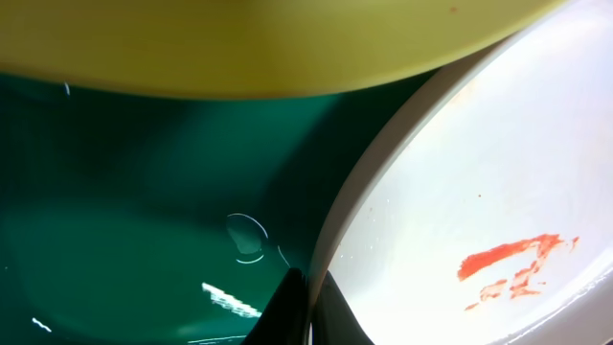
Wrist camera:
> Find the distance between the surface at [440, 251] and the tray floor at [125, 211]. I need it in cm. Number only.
10.6
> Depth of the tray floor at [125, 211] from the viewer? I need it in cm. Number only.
8.1
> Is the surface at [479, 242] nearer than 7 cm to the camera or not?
no
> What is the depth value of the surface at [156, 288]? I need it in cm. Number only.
9.8
